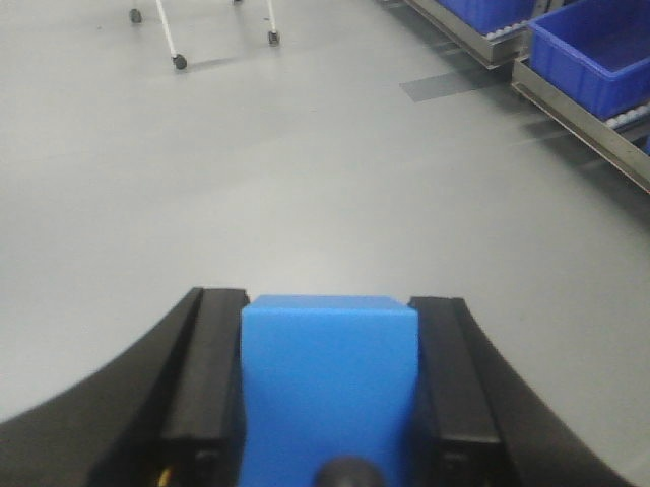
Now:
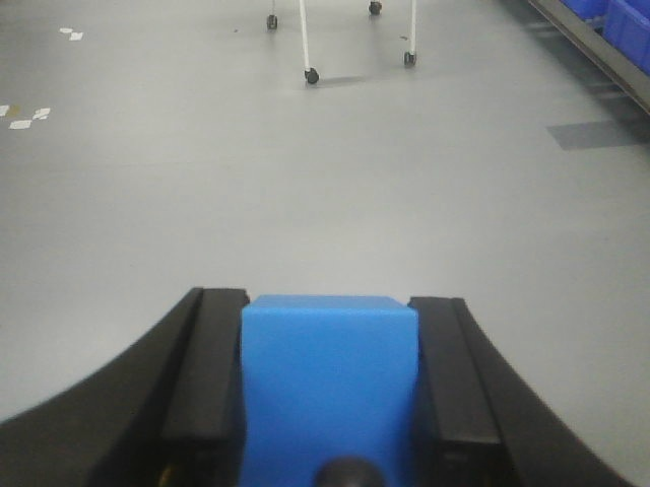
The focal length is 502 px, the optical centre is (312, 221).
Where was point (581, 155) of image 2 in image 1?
[430, 104]
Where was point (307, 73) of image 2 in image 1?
[174, 59]
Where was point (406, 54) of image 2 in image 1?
[269, 33]
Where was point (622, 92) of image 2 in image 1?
[459, 48]
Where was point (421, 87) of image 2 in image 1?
[287, 62]
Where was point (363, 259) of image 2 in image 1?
[248, 217]
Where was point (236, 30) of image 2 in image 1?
[98, 27]
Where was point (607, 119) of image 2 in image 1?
[450, 71]
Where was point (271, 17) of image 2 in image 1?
[134, 11]
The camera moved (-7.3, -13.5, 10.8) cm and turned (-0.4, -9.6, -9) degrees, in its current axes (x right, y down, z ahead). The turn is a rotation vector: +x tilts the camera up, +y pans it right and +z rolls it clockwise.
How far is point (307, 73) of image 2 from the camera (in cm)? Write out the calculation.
Same point in image 1: (174, 59)
Lens distortion: small
Without the rotation = (174, 59) rotated by (0.4, 9.6, 9) degrees = (287, 47)
Disparity in y = 47 − 73 = -26 px
Pixels from centre = 47 − 221 = -174 px
Depth = (focal length × move down − pixels from centre × move ahead) / disparity = (502 × (-13.5) − (-174) × 10.8) / (-26) = (-6777 − (-1879.2)) / (-26) = -4897.8 / (-26) = 188.4 cm
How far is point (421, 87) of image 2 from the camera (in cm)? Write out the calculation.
Same point in image 1: (287, 62)
Lens distortion: small
Without the rotation = (287, 62) rotated by (0.4, 9.6, 9) degrees = (397, 61)
Disparity in y = 61 − 87 = -26 px
Pixels from centre = 61 − 221 = -160 px
Depth = (focal length × move down − pixels from centre × move ahead) / disparity = (502 × (-13.5) − (-160) × 10.8) / (-26) = (-6777 − (-1728)) / (-26) = -5049 / (-26) = 194.2 cm
